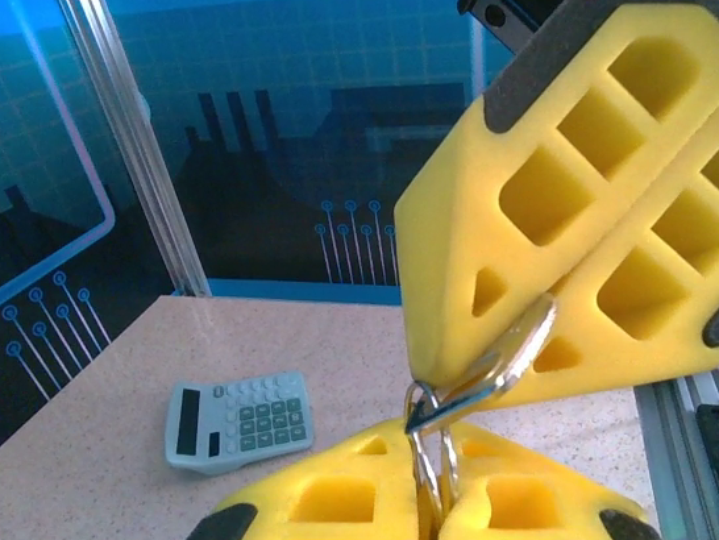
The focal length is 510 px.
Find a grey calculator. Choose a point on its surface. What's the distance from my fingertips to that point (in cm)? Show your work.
Where the fingertips would meet: at (424, 452), depth ≈ 9.3 cm
Grey calculator: at (223, 426), depth ≈ 54.3 cm
Ahead = object depth − fingertip depth = 54.3 − 9.3 = 45.0 cm
Right of the fingertips ≈ -20.8 cm
Down from the fingertips ≈ 13.8 cm
Total distance = √(ahead² + right² + down²) = √(45.0² + (-20.8)² + 13.8²) = 51.5 cm
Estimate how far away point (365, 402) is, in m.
0.588
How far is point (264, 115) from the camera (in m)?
0.699
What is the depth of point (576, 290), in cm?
6.7
